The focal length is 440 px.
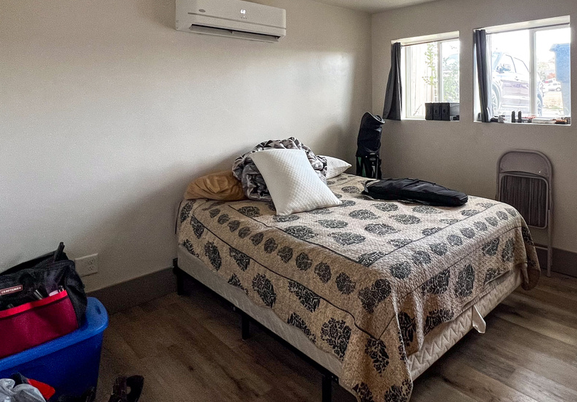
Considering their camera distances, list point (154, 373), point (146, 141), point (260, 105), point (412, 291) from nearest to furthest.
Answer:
point (412, 291)
point (154, 373)
point (146, 141)
point (260, 105)

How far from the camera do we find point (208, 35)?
315 cm

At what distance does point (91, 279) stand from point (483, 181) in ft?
10.3

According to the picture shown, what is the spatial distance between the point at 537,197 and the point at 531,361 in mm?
1594

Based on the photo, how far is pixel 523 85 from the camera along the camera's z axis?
3.63 m

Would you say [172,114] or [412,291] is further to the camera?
[172,114]

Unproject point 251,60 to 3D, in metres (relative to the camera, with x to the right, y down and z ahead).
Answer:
(-0.28, -1.07, 3.43)

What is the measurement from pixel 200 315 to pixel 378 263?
1454 mm

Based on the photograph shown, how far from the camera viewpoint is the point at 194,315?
285 cm

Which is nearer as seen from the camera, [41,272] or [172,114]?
[41,272]

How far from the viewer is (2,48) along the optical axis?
7.69 ft

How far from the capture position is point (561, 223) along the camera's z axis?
3344 mm

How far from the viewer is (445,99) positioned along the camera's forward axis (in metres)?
4.15

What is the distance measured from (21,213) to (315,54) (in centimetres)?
261

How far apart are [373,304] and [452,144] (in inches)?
102

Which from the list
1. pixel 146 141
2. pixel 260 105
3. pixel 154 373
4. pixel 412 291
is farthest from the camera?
pixel 260 105

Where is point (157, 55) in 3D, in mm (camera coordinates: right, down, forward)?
(-856, -951, 2928)

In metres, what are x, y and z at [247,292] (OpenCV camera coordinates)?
(-0.22, 0.49, 2.32)

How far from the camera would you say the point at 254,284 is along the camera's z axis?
2260 millimetres

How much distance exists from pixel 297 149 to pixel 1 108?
1.85 meters

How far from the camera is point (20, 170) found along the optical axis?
2.46 metres

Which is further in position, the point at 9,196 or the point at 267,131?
the point at 267,131

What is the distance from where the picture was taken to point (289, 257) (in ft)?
7.00
